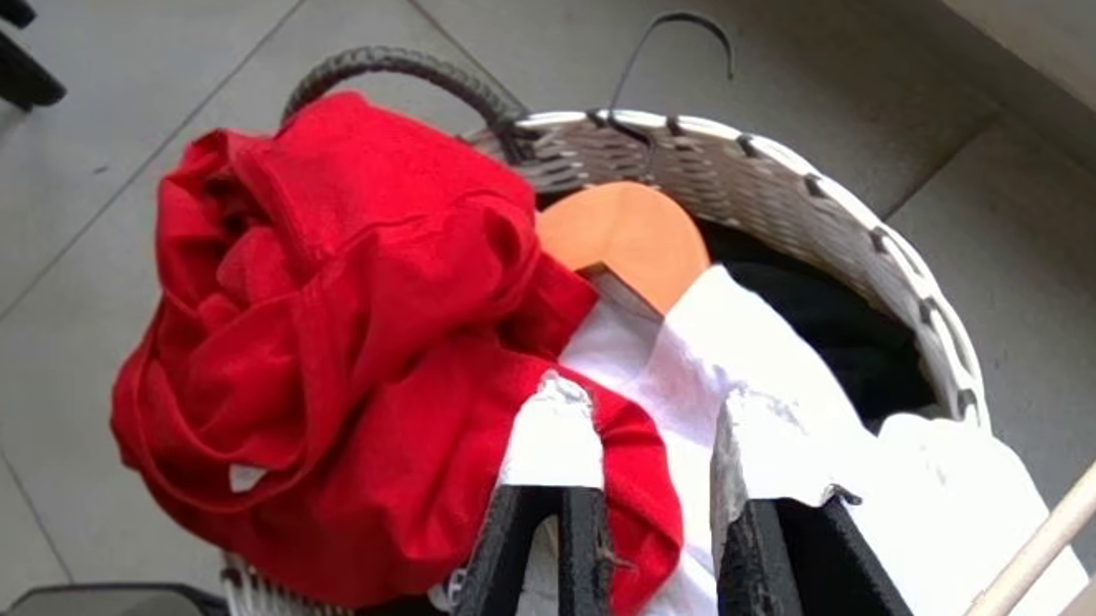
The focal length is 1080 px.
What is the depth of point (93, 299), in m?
1.06
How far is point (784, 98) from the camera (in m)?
0.83
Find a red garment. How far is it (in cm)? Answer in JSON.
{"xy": [373, 311], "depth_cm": 41.7}
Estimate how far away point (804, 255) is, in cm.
50.6
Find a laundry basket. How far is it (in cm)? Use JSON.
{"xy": [748, 187], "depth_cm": 49.0}
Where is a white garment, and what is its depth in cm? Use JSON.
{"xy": [953, 509], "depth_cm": 38.1}
